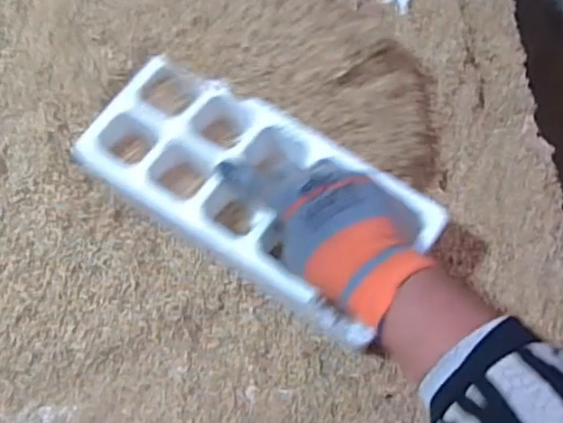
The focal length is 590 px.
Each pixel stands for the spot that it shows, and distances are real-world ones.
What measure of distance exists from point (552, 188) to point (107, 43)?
1.453ft

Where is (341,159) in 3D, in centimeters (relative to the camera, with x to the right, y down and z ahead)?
(4.9, -4.3, 48.9)

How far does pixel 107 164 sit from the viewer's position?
1.628 ft

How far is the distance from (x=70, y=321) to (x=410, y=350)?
11.82 inches

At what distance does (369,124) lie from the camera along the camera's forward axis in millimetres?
520

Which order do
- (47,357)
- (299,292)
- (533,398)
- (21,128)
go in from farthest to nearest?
(21,128) > (47,357) > (299,292) > (533,398)

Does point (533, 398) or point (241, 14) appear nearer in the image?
point (533, 398)

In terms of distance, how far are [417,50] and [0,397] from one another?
1.683 ft

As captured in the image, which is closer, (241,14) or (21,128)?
(241,14)

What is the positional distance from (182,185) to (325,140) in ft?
0.432

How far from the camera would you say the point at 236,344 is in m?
0.527

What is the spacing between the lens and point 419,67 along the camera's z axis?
60.8cm

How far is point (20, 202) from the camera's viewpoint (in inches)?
22.13

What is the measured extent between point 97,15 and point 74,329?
0.933ft

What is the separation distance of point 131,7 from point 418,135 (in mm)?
285

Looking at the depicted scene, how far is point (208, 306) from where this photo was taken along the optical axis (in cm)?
52.9

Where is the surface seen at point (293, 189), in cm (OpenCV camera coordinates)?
(0.9, -1.6, 42.6)

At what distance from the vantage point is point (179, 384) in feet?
1.675

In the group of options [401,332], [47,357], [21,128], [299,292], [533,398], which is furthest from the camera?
[21,128]

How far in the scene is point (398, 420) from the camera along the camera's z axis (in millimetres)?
505

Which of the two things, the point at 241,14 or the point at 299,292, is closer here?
the point at 299,292

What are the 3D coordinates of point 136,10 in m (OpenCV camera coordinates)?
(-0.131, -0.181, 0.538)

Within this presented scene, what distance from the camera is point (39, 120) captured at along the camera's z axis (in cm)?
57.9
